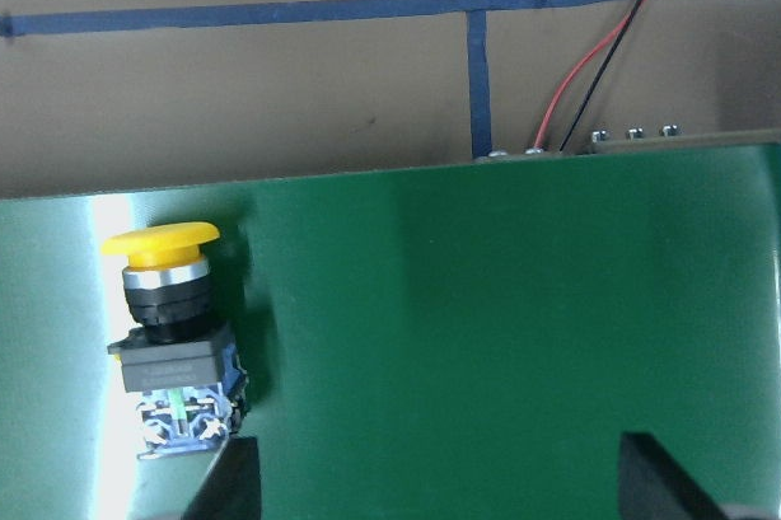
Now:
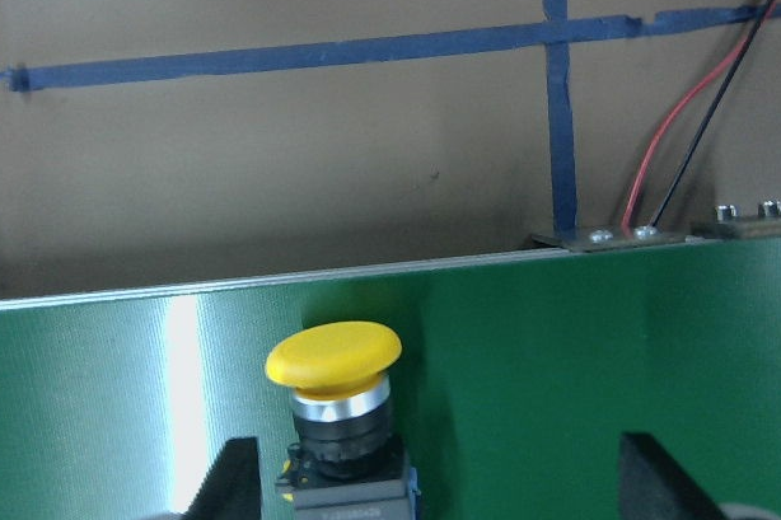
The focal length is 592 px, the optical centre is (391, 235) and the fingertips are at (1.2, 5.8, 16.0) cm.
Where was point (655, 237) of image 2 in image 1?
[539, 154]
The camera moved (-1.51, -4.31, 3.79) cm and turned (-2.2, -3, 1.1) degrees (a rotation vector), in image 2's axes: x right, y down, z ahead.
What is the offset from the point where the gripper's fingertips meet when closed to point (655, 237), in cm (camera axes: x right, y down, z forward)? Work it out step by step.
Match in image 1: (539, 154)
Lens distortion: small
With the camera's turn undone = (539, 154) rotated by (2.2, 3, -1.1) degrees = (572, 126)
Shift in y = 126 - 237 = -111 px
Pixels from centre = 126 - 235 = -109 px
Depth = (focal length * move down - pixels from centre * move ahead) / shift = (592 * (-4.31) - (-109) * 3.79) / (-111) = (-2551.52 - (-413.11)) / (-111) = -2138.41 / (-111) = 19.3 cm
Right of the camera = (x - centre x) * depth / focal length = (655 - 391) * 19.3 / 592 = 8.6 cm
Down from the camera = (y - centre y) * depth / focal length = (237 - 235) * 19.3 / 592 = 0.1 cm
From the fingertips = (right, down, depth) - fingertips = (8.6, 0.1, 19.3) - (1.2, 5.8, 16.0) = (7.4, -5.7, 3.3) cm
Between the fingers? no
